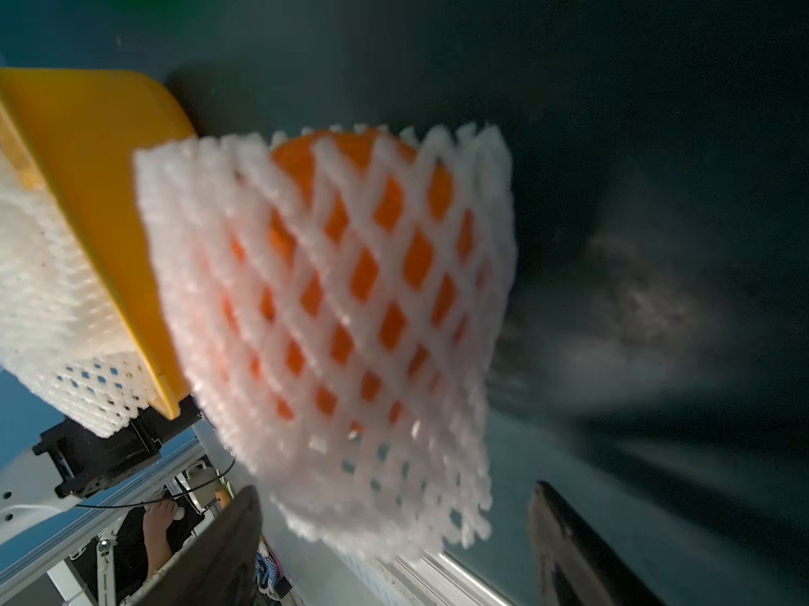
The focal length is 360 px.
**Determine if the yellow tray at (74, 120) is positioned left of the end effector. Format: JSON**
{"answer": true}

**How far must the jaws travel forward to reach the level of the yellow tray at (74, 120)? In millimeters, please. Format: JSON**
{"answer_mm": 90}

